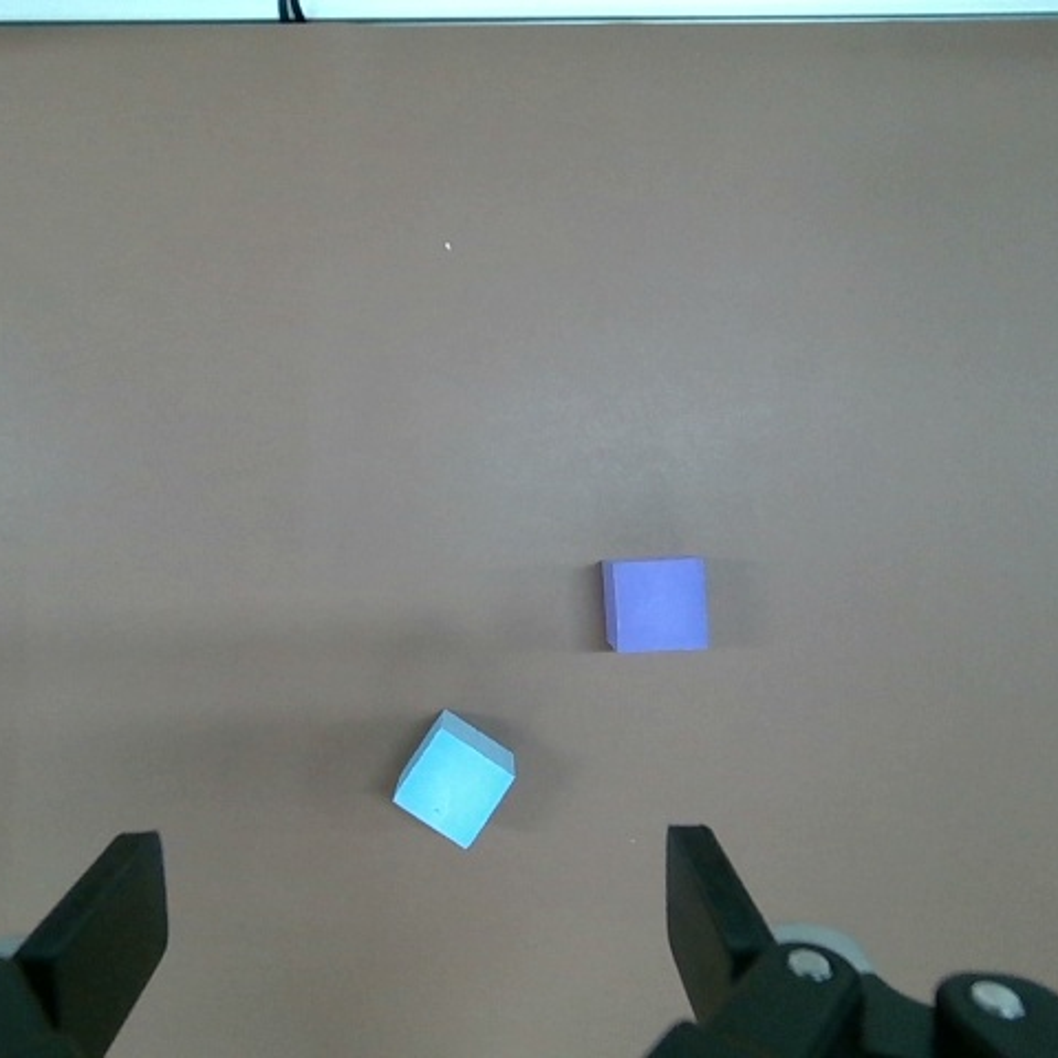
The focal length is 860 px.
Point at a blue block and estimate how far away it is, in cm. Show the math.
Location: (459, 772)
Edge pixels: (428, 822), (484, 735)
Apparent size = √((484 − 428)² + (822 − 735)²) = 103 px
Actual size ≈ 6.8 cm
Depth = focal length × actual size / apparent size = 860 × 6.8 / 103 = 56.8 cm
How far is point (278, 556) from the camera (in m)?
0.623
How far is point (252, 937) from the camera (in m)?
0.625
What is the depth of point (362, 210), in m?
0.619
